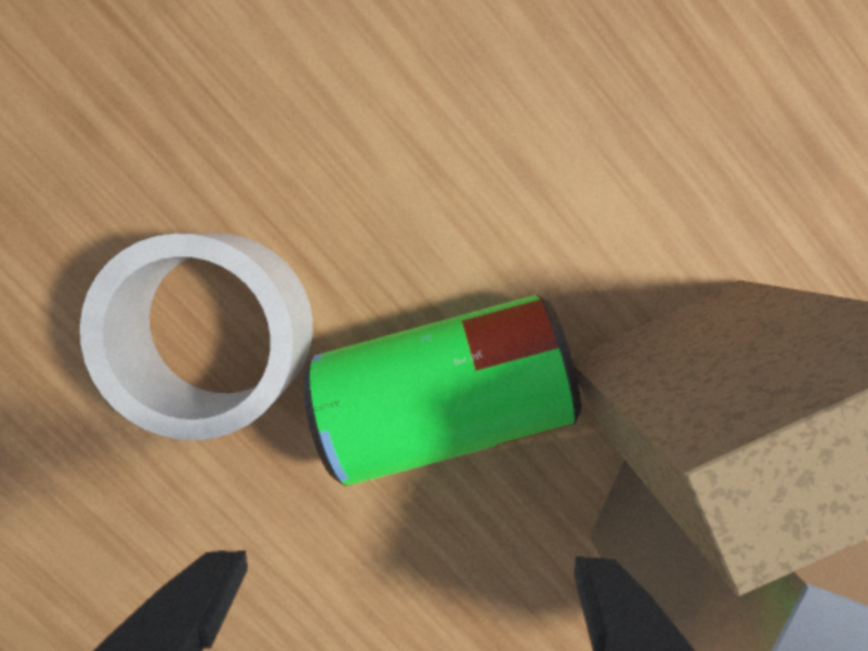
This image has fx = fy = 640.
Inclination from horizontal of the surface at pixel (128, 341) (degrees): 90 degrees
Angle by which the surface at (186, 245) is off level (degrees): 0 degrees
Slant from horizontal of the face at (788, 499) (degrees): 0 degrees
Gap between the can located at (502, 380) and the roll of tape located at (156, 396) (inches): 0.2 inches
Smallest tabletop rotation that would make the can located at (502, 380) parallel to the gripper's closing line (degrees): 16 degrees
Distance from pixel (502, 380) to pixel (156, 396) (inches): 6.7 inches
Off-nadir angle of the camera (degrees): 9 degrees
